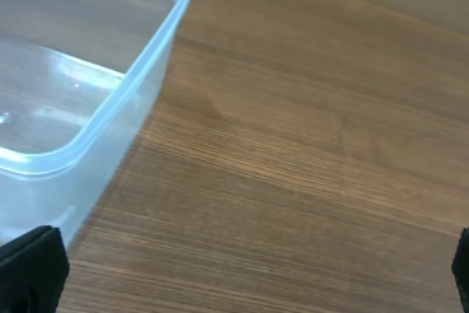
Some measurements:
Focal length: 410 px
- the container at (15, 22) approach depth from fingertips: 25.8 cm
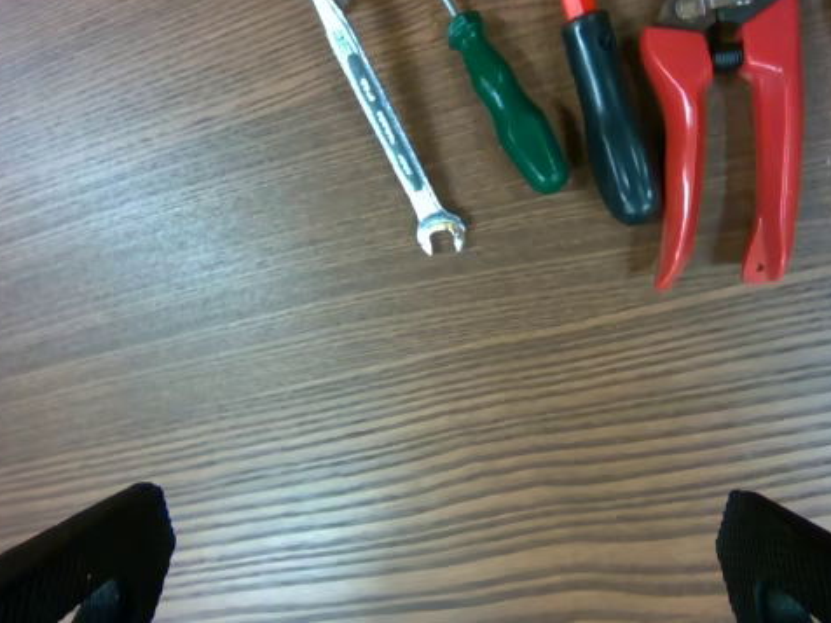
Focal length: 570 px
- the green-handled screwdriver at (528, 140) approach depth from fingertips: 14.3 cm
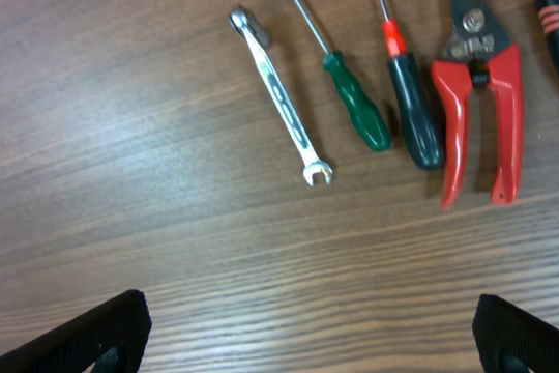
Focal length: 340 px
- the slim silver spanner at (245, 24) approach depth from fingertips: 16.0 cm
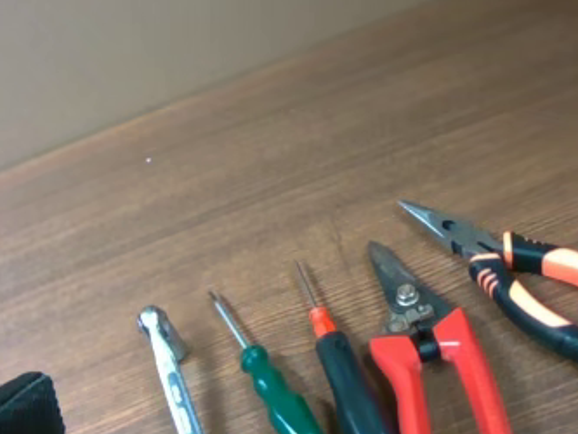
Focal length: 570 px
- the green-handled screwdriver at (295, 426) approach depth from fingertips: 11.7 cm
